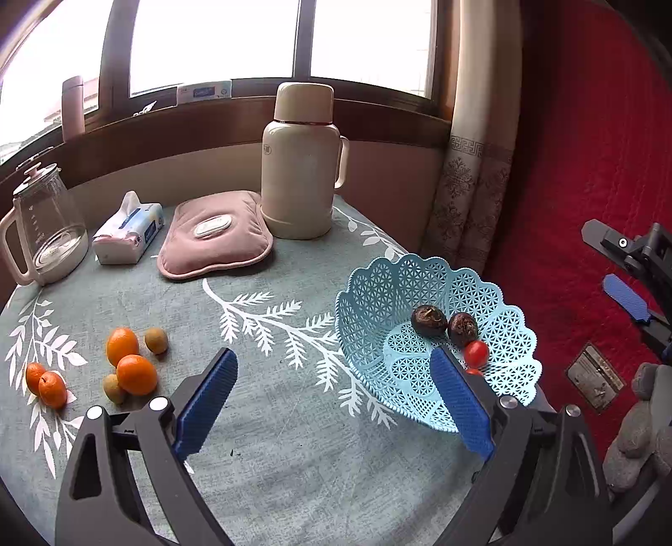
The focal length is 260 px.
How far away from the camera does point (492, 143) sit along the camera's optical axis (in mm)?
660

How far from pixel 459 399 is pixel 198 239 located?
0.36 metres

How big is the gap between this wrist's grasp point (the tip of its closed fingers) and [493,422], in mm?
87

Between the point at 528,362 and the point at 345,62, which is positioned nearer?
the point at 528,362

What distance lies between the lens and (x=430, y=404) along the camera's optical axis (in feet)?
0.67

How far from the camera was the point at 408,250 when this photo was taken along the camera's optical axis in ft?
3.36

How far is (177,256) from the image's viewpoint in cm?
30.6

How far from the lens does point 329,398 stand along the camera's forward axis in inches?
8.20

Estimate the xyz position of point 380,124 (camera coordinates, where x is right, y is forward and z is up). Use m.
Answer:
(0.135, 0.642, 0.438)

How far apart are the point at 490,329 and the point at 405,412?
18.1 centimetres

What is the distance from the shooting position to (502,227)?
2.800 ft

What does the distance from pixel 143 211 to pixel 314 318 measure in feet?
1.16

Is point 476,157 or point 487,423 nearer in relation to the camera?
point 487,423

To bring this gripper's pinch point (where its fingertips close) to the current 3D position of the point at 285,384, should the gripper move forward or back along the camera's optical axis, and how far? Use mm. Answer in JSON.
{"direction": "forward", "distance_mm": 83}

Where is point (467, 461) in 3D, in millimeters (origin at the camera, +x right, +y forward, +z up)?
(113, 155, -155)

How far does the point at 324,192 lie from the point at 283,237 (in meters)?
0.10

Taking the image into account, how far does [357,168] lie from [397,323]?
1.825ft

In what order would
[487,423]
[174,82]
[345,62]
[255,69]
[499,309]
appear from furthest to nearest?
[345,62] > [255,69] > [174,82] > [499,309] > [487,423]

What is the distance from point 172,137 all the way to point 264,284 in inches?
16.78

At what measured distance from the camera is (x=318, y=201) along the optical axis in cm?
39.6

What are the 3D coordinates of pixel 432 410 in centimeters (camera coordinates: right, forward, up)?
(8.7, 19.3, -11.6)

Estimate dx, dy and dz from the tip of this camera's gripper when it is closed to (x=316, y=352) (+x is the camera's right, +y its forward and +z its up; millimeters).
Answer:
(-16, 117, -39)

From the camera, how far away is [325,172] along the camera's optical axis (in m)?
0.37

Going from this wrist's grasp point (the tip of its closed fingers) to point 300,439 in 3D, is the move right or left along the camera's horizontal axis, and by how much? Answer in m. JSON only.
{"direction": "left", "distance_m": 0.026}

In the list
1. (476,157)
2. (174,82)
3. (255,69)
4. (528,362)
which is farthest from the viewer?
(476,157)

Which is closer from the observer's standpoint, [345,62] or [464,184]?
[345,62]

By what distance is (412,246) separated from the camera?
1.01 meters
